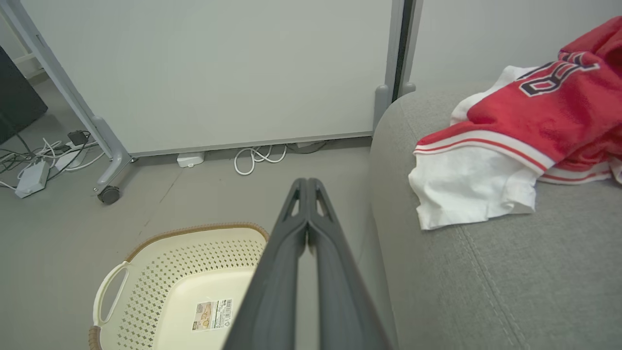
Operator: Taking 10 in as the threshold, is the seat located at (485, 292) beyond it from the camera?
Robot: no
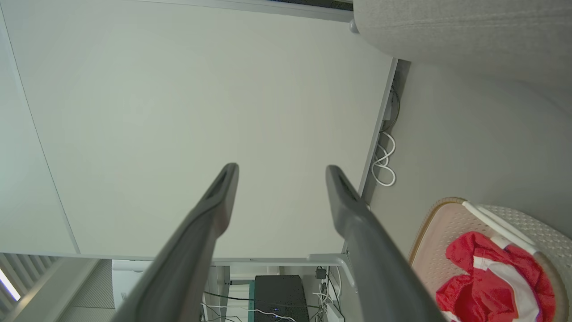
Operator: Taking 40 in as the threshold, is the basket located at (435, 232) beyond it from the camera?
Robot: no
